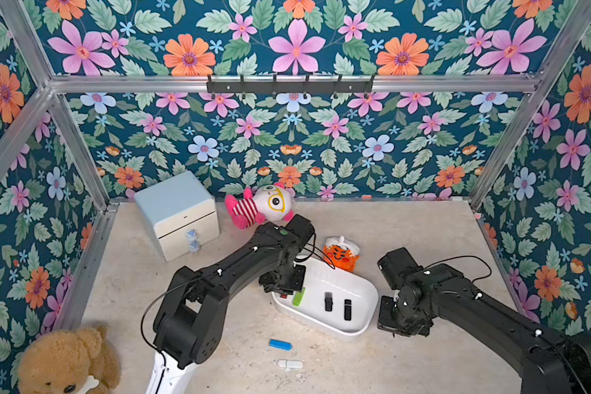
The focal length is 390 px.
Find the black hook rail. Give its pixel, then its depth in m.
(274, 87), 0.941 m
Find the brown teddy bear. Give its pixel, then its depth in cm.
(56, 368), 69.9 cm
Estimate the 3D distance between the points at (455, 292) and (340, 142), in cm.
63.2
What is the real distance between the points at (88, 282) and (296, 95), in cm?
74.8
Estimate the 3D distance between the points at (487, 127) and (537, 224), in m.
0.291
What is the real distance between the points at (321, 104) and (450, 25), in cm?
32.8
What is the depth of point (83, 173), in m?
1.156
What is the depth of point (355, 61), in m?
0.930
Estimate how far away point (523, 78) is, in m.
0.949
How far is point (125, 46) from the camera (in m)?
0.892
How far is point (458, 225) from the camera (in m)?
1.178
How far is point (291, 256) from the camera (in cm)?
77.0
